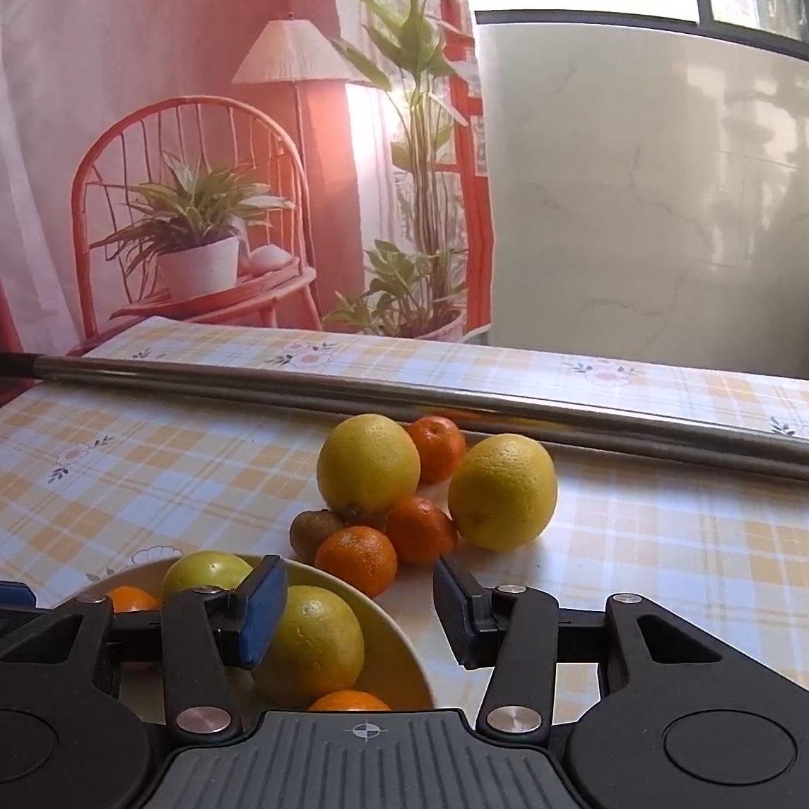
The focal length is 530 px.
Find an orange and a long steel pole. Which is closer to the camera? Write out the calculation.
Orange: at (358, 554), depth ≈ 23.4 cm
Long steel pole: at (700, 443), depth ≈ 28.0 cm
Compare the depths: 23.4 < 28.0
Closer: orange
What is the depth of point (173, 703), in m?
0.06
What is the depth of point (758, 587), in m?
0.21
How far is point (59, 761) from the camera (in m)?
0.04
